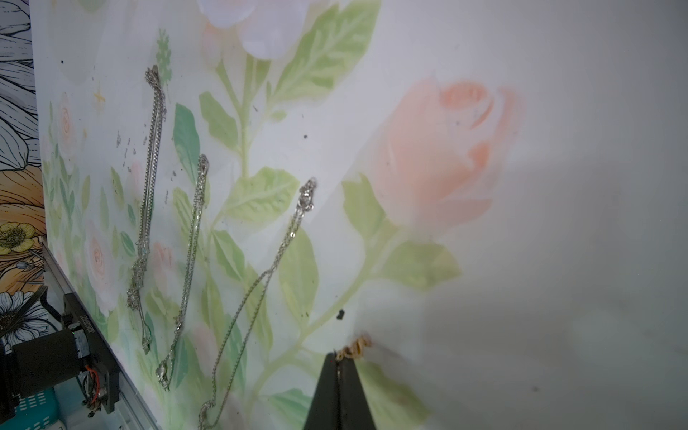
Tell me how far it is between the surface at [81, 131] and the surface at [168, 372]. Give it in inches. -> 11
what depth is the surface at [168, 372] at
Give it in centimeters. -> 22
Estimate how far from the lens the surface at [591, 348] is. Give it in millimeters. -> 66
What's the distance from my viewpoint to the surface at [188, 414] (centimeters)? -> 20
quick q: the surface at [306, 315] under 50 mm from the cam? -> no
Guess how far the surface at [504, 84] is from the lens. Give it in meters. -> 0.07
